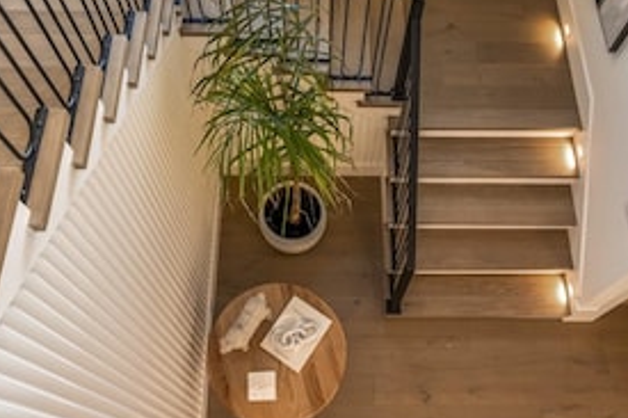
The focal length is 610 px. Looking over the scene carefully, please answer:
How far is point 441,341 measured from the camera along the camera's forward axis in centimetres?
334

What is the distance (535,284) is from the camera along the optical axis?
336 centimetres

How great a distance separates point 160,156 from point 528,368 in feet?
7.09

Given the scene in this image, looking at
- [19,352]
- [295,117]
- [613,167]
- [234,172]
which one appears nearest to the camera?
[19,352]

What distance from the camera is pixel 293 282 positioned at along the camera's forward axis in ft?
11.4

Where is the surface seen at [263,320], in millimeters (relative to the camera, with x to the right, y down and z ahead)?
(-227, 500, 2965)

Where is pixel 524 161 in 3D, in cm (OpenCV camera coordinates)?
(118, -28, 336)

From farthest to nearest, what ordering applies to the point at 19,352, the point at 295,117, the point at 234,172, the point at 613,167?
the point at 234,172 > the point at 613,167 > the point at 295,117 > the point at 19,352

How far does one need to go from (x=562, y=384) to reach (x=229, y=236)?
77.1 inches

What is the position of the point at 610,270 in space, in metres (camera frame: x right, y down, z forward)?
(1.39, 0.27, 2.86)

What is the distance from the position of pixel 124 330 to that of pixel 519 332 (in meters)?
2.09

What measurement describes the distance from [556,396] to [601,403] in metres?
0.23

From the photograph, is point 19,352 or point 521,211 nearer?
point 19,352

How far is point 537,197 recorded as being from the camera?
3.40 metres

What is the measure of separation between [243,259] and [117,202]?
4.75 ft

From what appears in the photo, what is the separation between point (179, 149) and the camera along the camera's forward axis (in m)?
2.97

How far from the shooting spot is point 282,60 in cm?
241

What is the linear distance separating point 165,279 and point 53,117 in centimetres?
126

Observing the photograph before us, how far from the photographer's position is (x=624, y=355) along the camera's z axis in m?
3.27

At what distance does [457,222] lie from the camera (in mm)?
3249

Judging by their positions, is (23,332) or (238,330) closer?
(23,332)

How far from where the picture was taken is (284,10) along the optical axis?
7.86 ft

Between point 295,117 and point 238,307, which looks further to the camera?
point 238,307
